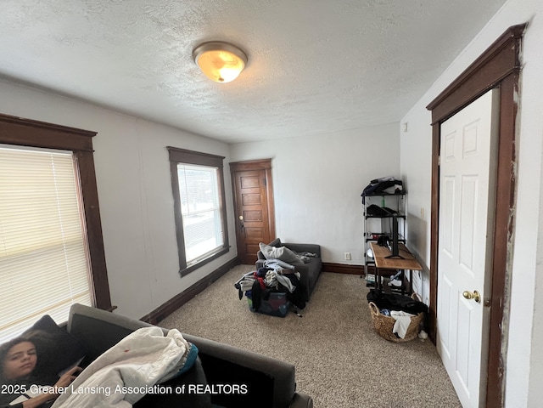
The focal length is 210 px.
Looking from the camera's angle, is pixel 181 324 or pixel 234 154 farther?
pixel 234 154

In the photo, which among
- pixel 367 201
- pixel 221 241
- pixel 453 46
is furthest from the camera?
pixel 221 241

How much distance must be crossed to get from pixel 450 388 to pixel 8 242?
337 centimetres

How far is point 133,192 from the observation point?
235 cm

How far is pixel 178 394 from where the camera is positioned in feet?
2.91

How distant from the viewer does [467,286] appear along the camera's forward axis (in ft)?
4.37

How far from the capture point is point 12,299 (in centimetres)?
151

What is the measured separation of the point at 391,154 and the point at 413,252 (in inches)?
59.5

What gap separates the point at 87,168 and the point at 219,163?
209 cm

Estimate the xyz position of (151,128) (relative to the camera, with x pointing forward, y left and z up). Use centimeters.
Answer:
(256, 148, 92)

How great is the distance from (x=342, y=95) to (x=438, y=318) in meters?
2.20

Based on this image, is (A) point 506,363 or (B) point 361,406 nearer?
(A) point 506,363

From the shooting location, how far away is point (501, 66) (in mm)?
1035

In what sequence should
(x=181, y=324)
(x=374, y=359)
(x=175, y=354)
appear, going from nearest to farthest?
(x=175, y=354)
(x=374, y=359)
(x=181, y=324)

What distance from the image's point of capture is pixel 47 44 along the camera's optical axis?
1144 mm

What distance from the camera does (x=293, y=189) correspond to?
3799 mm

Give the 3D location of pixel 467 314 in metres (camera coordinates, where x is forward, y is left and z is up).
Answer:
(1.33, -1.25, -0.71)

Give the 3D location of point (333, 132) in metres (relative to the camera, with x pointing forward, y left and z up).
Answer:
(3.47, -1.02, 1.19)

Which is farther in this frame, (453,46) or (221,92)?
(221,92)

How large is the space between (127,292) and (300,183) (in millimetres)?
2877

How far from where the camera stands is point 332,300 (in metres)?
2.76

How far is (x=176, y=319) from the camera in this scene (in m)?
2.56

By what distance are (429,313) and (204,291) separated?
2842mm
